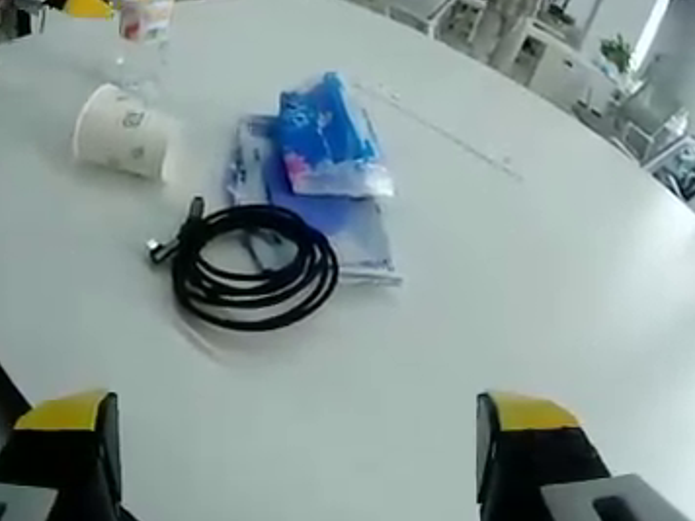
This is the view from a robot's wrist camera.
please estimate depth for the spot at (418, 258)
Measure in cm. Approximately 35.7 centimetres.
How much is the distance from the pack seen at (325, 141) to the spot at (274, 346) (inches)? It's about 7.6 inches.
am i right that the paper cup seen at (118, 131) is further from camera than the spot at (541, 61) no
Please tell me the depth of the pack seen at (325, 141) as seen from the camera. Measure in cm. I'd estimate 35.8 centimetres.
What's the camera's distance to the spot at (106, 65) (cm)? The depth is 42.6 centimetres.
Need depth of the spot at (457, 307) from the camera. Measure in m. Roughly 0.332 metres.
